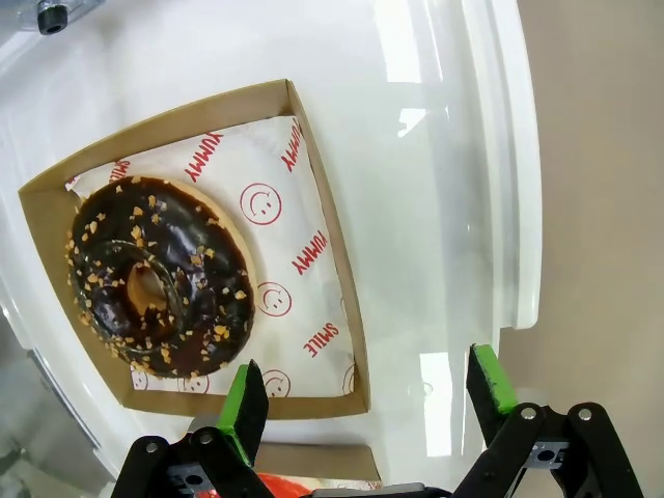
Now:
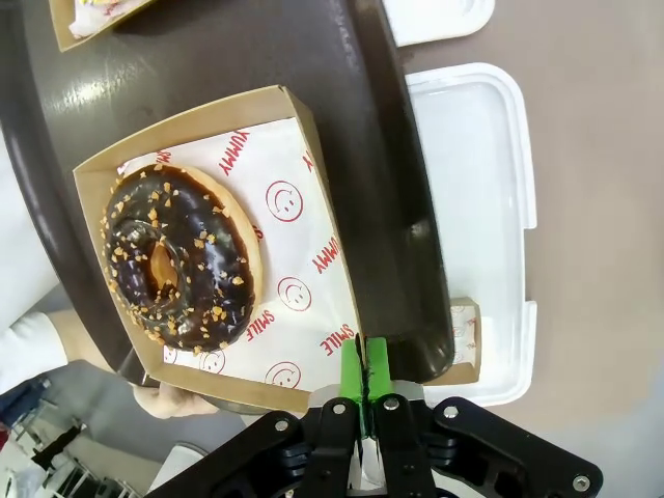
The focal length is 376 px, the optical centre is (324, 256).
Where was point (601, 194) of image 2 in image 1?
out of view
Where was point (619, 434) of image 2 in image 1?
out of view
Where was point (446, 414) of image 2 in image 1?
on the gripper
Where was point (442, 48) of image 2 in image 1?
out of view
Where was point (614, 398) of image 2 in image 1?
out of view
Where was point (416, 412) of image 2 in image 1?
on the gripper
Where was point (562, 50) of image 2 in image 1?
out of view
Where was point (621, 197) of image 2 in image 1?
out of view
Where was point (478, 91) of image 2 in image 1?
out of view
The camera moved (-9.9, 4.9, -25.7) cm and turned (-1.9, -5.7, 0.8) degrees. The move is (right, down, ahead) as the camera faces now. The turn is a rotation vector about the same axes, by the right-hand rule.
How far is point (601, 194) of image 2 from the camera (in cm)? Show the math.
Same point in image 1: out of view, so can't triangulate
Estimated depth ≈ 37.8 cm
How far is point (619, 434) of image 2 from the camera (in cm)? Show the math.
Same point in image 1: out of view, so can't triangulate
Estimated depth ≈ 55.4 cm
